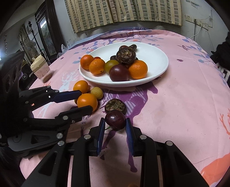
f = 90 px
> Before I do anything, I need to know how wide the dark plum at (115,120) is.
3cm.
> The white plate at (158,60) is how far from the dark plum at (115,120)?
22cm.
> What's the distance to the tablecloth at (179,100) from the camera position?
14cm.
